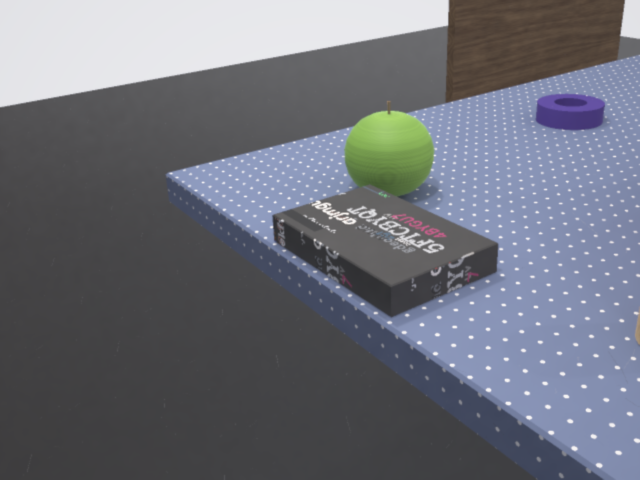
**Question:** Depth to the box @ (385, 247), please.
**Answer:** roughly 466 millimetres

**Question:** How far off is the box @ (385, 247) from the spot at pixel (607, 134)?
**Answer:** roughly 355 millimetres

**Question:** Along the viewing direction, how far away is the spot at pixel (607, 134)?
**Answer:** roughly 710 millimetres

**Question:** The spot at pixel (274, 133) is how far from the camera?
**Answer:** roughly 3748 millimetres

